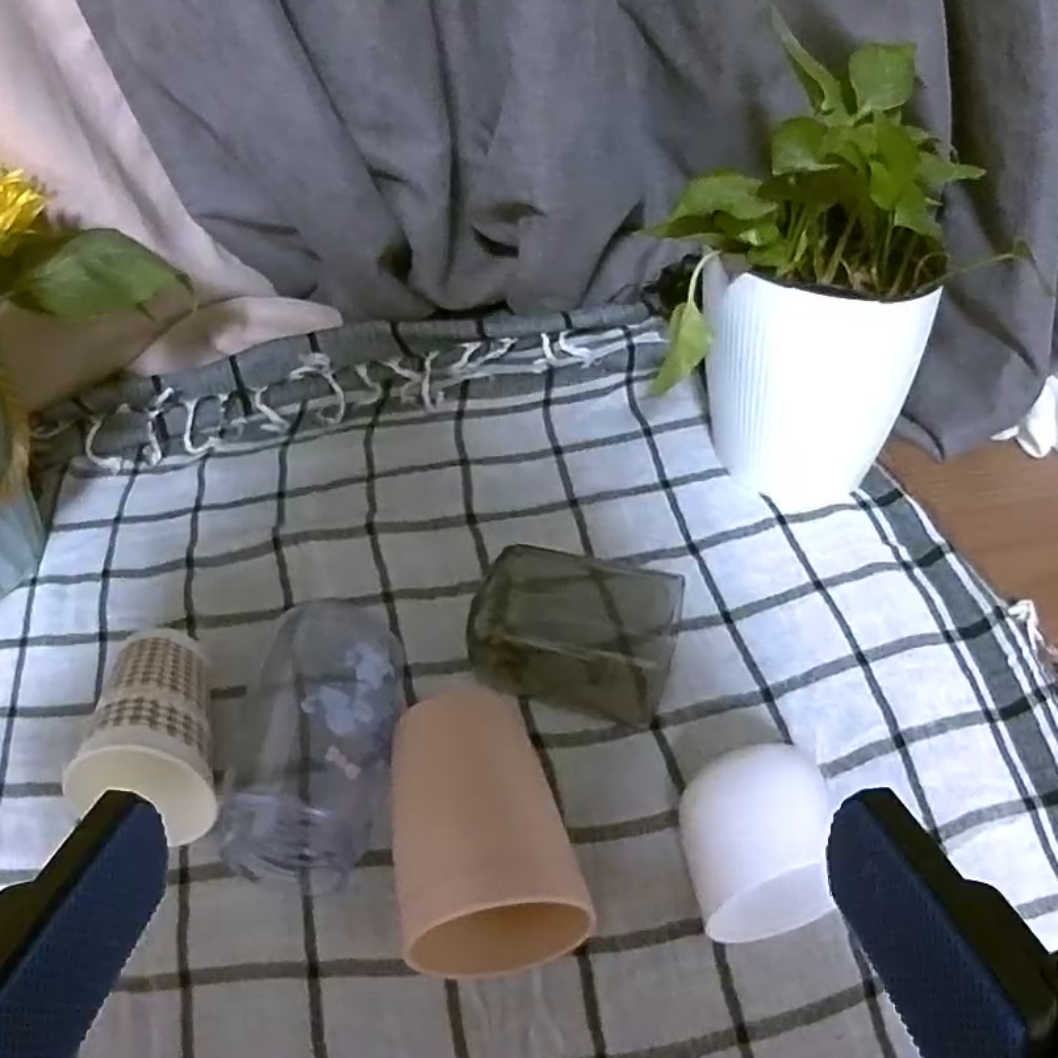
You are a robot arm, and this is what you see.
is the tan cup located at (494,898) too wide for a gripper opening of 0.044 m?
Yes
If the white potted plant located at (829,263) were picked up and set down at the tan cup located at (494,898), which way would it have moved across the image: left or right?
Left
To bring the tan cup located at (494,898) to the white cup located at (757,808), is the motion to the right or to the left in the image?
Right
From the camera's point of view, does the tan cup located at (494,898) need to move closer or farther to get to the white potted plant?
Farther
